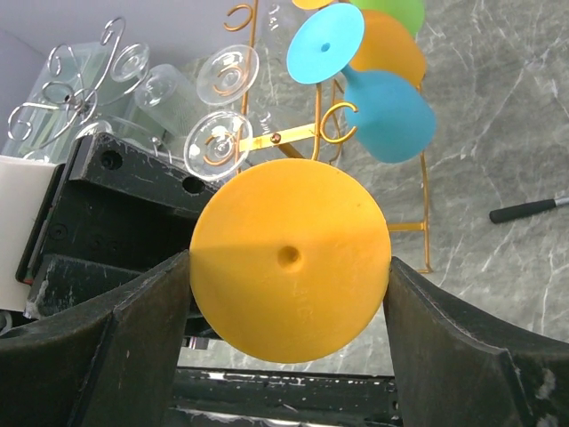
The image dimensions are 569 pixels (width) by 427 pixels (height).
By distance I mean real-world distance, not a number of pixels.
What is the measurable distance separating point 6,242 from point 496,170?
584mm

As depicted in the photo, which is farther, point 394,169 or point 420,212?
point 394,169

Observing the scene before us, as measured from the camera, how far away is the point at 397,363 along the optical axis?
4.60 inches

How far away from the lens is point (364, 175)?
2.123 feet

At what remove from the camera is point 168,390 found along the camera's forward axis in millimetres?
119

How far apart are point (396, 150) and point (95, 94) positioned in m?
0.385

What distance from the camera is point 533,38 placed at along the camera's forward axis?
0.586m

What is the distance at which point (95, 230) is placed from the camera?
15.8cm

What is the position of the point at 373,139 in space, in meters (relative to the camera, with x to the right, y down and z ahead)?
(0.094, -0.078, 0.398)

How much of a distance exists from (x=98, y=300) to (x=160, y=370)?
2.9cm

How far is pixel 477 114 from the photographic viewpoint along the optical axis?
59.0 cm

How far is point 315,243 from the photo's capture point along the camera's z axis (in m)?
0.140

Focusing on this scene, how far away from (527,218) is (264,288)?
0.505 meters

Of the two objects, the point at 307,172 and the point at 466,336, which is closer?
the point at 466,336

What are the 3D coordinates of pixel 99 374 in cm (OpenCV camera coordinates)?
(-3.7, 3.2, 7.9)

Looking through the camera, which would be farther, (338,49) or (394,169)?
(394,169)

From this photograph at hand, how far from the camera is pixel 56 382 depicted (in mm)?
66

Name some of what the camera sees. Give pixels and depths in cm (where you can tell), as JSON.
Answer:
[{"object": "small hammer", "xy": [558, 204], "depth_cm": 49.6}, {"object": "gold wine glass rack", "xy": [292, 137]}, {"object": "blue glass", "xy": [389, 116]}]
